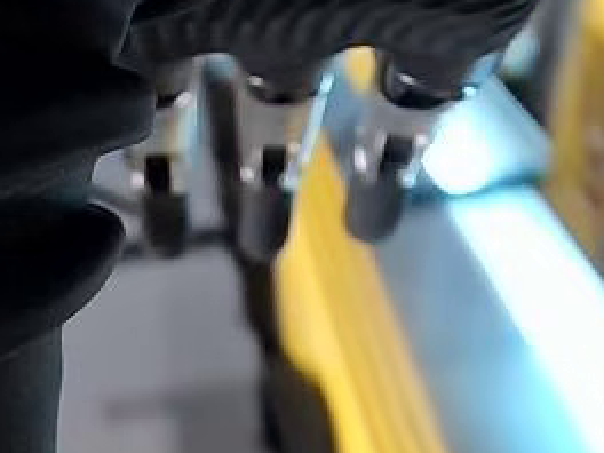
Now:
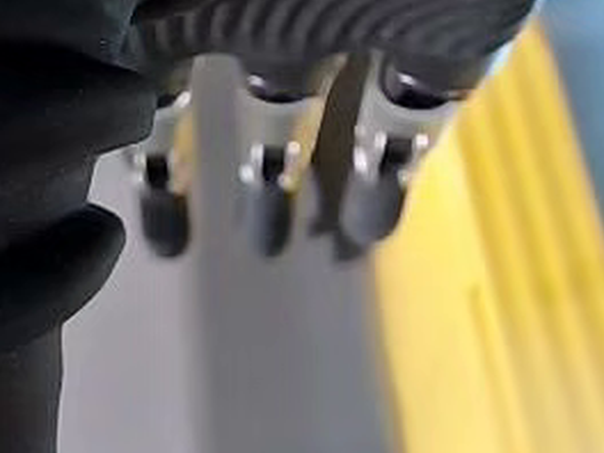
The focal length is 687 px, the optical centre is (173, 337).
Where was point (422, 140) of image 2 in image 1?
on the gripper
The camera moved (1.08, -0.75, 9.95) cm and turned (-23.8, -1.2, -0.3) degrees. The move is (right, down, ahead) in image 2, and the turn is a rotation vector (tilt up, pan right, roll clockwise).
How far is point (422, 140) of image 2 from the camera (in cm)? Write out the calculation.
Same point in image 1: it moves with the camera, so can't triangulate
Estimated depth: about 16.5 cm
